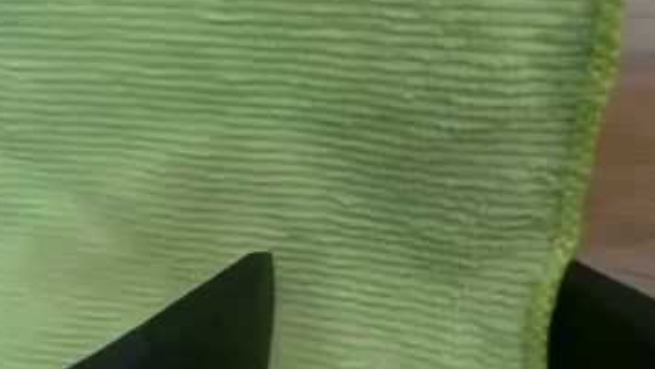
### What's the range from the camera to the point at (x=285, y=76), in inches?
Roughly 4.0 in.

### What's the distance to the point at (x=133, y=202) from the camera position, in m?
Roughly 0.116 m.

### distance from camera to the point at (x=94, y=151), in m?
Roughly 0.115 m.

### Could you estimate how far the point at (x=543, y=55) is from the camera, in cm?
Roughly 9.1 cm.

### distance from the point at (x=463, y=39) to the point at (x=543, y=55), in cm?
Roughly 1.3 cm.

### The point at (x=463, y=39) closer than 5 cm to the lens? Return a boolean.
False

